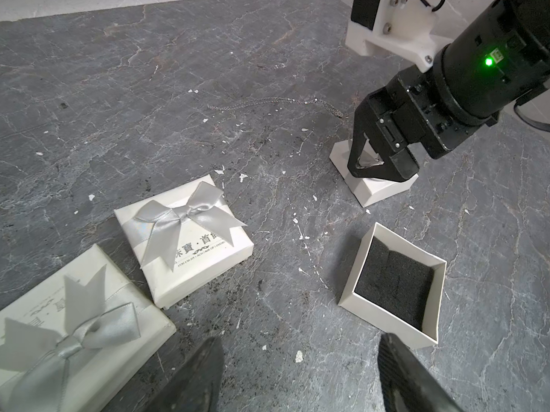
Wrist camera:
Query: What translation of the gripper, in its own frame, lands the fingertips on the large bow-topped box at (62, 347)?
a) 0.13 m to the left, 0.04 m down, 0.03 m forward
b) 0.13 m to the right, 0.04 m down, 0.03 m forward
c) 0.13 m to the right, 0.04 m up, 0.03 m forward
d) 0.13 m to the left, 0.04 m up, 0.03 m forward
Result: a)
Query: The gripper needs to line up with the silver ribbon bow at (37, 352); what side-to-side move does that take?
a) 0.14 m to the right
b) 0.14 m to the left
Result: b)
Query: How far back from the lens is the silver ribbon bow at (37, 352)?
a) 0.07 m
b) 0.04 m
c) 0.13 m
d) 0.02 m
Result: c)
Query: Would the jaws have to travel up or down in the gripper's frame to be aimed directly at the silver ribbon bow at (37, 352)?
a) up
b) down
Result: b)
